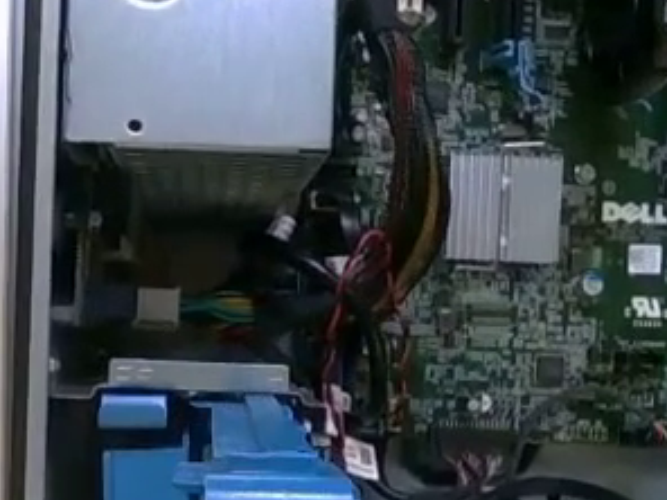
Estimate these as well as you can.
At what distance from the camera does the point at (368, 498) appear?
Estimated at 35.8 cm.
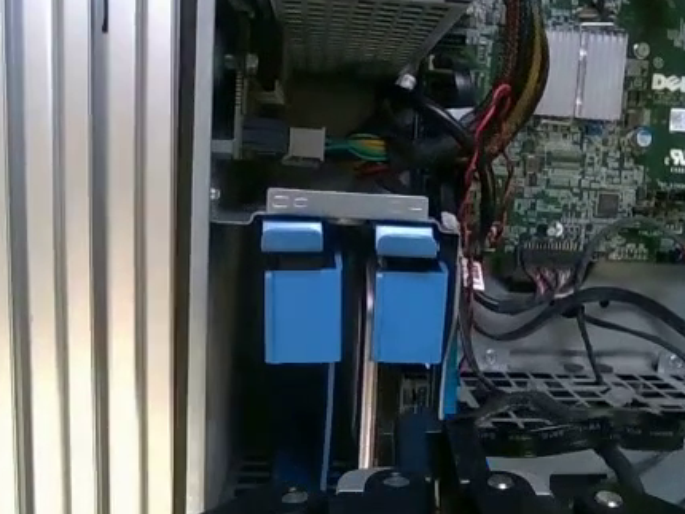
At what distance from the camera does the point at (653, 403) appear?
Estimated at 28.5 cm.
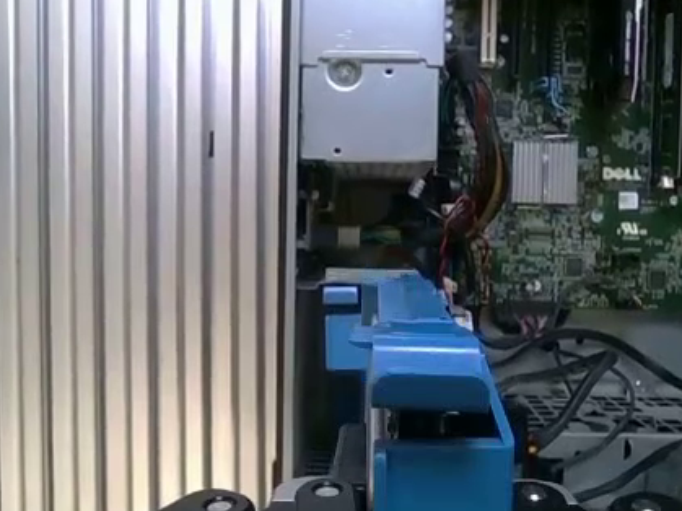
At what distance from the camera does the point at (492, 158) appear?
Estimated at 36.8 cm.
